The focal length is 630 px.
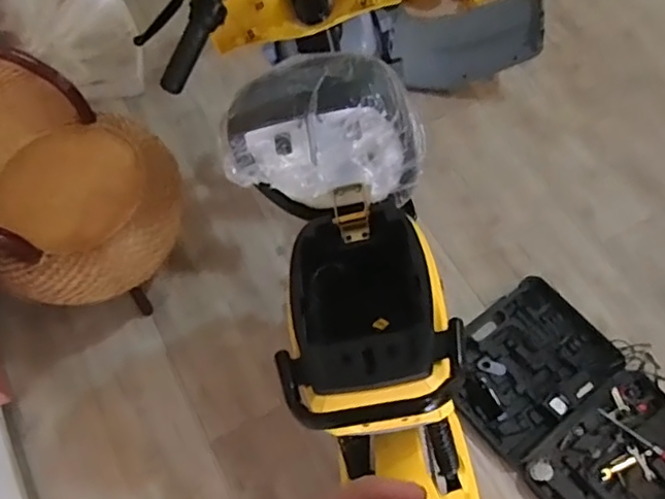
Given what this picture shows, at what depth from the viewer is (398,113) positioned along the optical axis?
0.86 metres

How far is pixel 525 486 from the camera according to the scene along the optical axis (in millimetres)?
1439

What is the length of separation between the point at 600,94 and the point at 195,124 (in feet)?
4.33

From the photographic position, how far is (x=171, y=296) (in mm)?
1630

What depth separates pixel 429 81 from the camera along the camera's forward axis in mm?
1952

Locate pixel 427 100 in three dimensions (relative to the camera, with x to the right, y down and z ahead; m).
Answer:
(0.297, -0.465, 2.032)

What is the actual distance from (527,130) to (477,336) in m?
0.67

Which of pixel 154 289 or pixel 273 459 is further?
pixel 154 289

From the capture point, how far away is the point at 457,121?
2041 millimetres

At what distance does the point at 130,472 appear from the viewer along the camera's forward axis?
1.39 meters

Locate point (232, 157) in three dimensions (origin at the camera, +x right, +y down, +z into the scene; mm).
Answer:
(-141, -127, 886)

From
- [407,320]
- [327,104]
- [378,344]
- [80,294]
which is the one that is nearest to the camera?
[327,104]

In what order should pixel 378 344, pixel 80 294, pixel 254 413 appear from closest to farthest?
pixel 378 344, pixel 80 294, pixel 254 413

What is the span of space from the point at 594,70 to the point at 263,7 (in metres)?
1.38

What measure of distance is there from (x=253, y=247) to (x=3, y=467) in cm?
81.5

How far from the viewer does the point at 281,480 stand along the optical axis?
1445 millimetres

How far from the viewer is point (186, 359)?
1.52 m

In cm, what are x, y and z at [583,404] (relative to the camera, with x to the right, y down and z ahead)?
(60.6, 37.9, 150.9)

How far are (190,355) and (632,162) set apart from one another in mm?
1361

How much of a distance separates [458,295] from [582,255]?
0.40 metres

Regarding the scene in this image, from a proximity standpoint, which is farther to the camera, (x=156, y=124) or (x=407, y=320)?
(x=156, y=124)

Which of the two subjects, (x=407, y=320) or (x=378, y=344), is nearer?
(x=378, y=344)

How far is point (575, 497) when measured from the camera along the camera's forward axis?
4.670 feet
